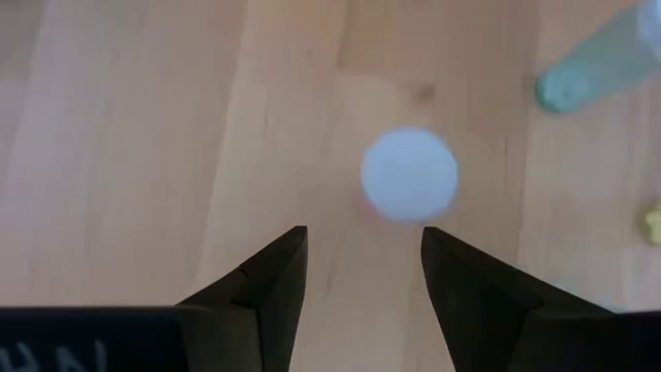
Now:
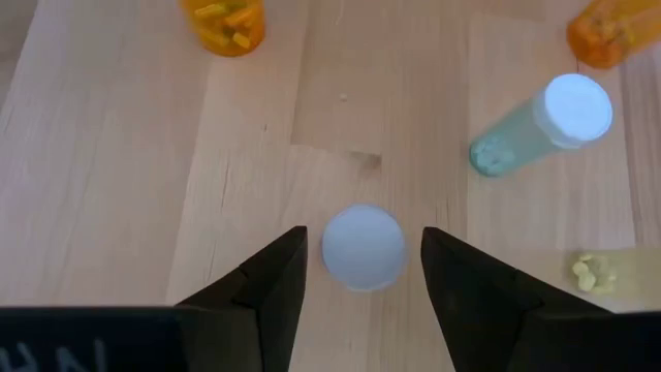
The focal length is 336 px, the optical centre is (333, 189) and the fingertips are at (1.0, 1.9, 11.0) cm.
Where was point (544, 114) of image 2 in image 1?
[654, 20]
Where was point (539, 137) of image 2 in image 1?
[637, 56]
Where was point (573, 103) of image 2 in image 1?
out of view
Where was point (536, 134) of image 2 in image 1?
[634, 51]
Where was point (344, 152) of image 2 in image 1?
[394, 81]
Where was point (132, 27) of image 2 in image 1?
out of view
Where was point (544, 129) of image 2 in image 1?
[650, 42]
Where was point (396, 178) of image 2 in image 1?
[450, 111]
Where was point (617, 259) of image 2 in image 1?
out of view
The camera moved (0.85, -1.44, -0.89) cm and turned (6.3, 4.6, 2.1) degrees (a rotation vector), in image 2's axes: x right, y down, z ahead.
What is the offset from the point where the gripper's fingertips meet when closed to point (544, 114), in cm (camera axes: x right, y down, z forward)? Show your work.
Match in image 1: (654, 20)
Lens distortion: small
Without the rotation = (654, 20) rotated by (-6.3, -4.6, -2.1) degrees = (588, 64)
Disparity in y = 64 - 114 = -50 px
Pixels from centre = 64 - 189 = -125 px
Depth = (focal length × move down - pixels from centre × move ahead) / disparity = (336 × (-1.44) - (-125) × (-0.89)) / (-50) = (-483.84 - 111.25) / (-50) = -595.09 / (-50) = 11.9 cm
Right of the camera = (x - centre x) × depth / focal length = (544 - 333) × 11.9 / 336 = 7.5 cm
Down from the camera = (y - centre y) × depth / focal length = (114 - 189) × 11.9 / 336 = -2.7 cm
From the fingertips = (right, down, depth) - fingertips = (7.5, -2.7, 11.9) - (1.0, 1.9, 11.0) = (6.5, -4.6, 0.9) cm
Between the fingers? no
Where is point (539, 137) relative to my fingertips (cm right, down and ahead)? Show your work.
Match in image 1: (637, 56)
Lens distortion: small
Without the rotation = (637, 56) rotated by (-6.3, -4.6, -2.1) degrees = (578, 95)
Disparity in y = 95 - 137 = -42 px
Pixels from centre = 95 - 189 = -94 px
Depth = (focal length × move down - pixels from centre × move ahead) / disparity = (336 × (-1.44) - (-94) × (-0.89)) / (-42) = (-483.84 - 83.66) / (-42) = -567.5 / (-42) = 13.5 cm
Right of the camera = (x - centre x) × depth / focal length = (539 - 333) × 13.5 / 336 = 8.3 cm
Down from the camera = (y - centre y) × depth / focal length = (137 - 189) × 13.5 / 336 = -2.1 cm
From the fingertips = (right, down, depth) - fingertips = (8.3, -2.1, 13.5) - (1.0, 1.9, 11.0) = (7.3, -4.0, 2.5) cm
Between the fingers? no
